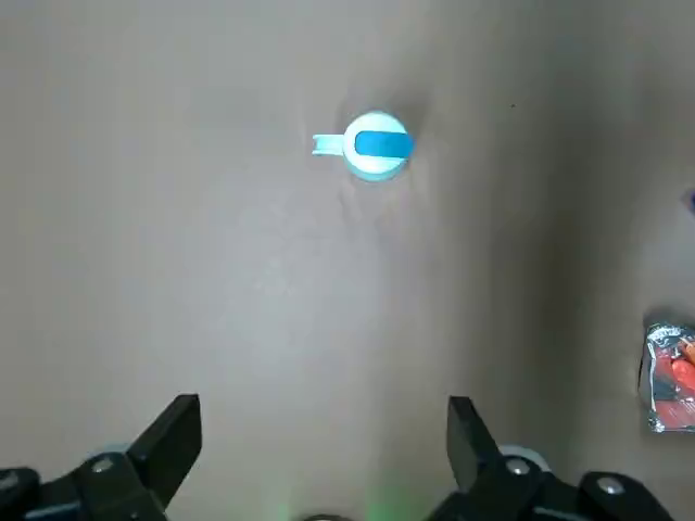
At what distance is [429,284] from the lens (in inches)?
23.84

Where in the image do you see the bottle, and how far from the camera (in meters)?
(376, 147), 0.386 meters

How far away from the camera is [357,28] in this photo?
54.3cm

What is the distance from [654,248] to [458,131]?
31.7 centimetres

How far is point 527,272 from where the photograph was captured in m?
0.59

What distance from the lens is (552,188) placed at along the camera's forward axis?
570mm

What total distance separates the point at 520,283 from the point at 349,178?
285 mm

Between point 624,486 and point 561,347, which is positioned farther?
point 561,347

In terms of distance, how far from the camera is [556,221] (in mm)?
579

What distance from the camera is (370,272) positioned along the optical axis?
0.61 m

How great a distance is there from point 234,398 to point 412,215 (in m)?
0.39

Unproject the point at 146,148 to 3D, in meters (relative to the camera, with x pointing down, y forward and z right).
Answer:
(-0.166, 0.587, -0.285)

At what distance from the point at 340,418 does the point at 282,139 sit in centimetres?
42.5

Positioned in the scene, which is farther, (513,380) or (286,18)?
(513,380)

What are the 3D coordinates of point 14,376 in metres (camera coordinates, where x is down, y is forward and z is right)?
(0.176, 0.670, -0.537)

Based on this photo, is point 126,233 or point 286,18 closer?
point 286,18

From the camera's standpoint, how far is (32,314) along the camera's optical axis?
25.46 inches

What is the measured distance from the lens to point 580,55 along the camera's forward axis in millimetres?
536
